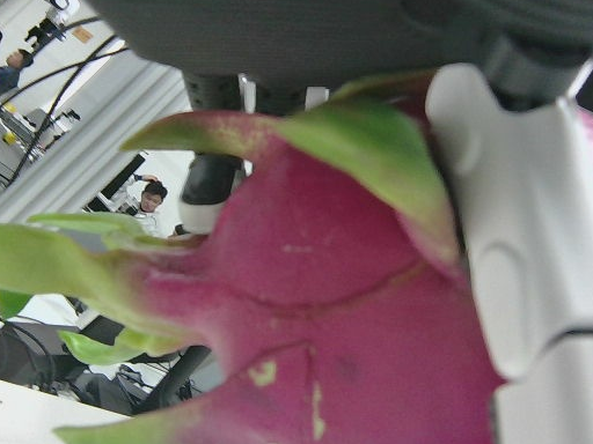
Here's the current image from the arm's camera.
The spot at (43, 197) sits 54.5 centimeters from the camera.
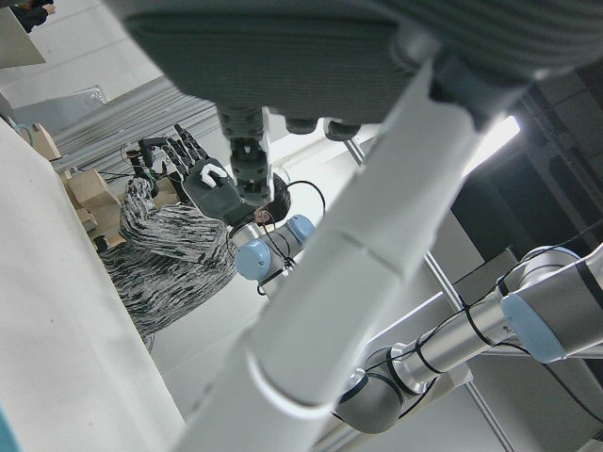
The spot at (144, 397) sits 100.9 centimeters from the camera.
